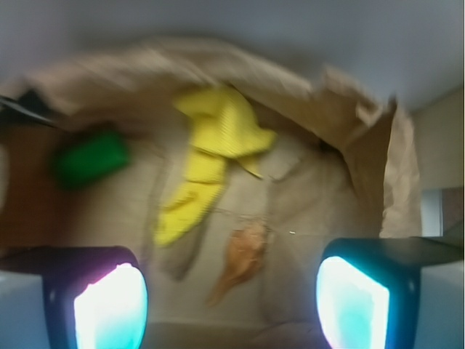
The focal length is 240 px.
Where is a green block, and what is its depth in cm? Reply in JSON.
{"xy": [91, 156], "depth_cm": 20.2}
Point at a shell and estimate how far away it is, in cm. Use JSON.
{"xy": [243, 254], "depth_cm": 18.7}
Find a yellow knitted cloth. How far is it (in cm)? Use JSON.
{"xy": [213, 146], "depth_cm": 18.3}
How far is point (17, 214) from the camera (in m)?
0.172
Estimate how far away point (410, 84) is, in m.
0.166
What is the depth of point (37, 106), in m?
0.117
